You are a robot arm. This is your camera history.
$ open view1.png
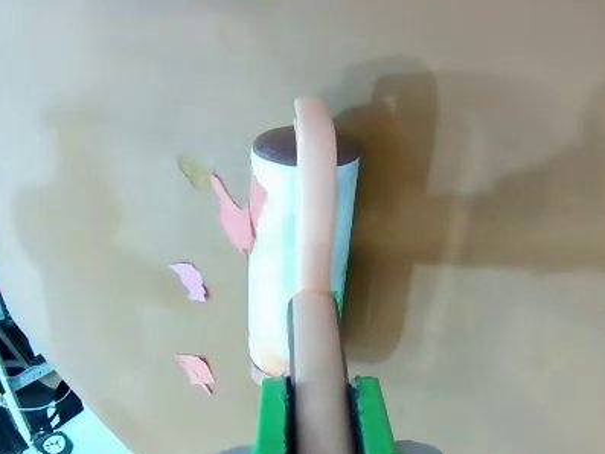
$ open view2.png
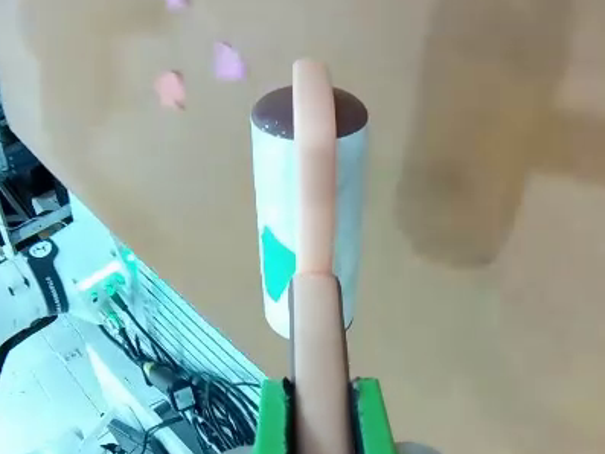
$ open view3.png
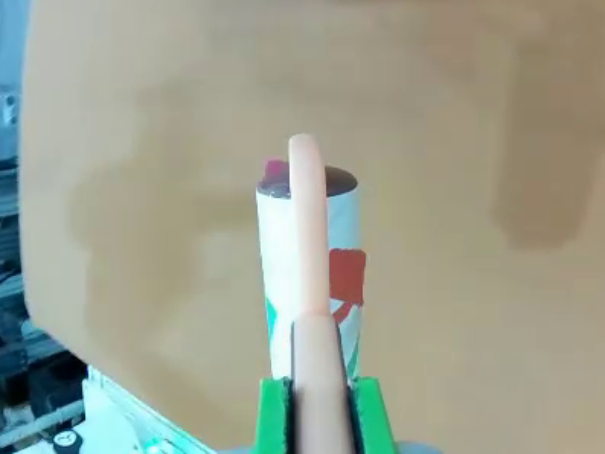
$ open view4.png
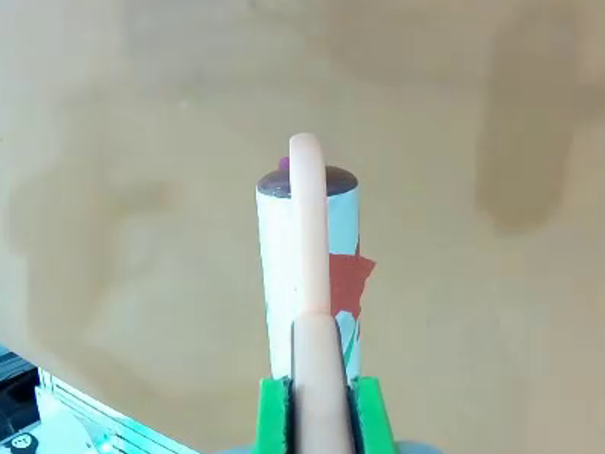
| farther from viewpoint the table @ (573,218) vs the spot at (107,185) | The spot at (107,185) |
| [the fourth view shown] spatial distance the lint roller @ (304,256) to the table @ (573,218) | 22 centimeters |
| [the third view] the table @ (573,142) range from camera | 31 centimeters |
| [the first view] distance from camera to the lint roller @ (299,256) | 19 centimeters |
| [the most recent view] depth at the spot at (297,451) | 14 centimeters |
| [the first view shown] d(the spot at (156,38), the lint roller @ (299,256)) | 18 centimeters |
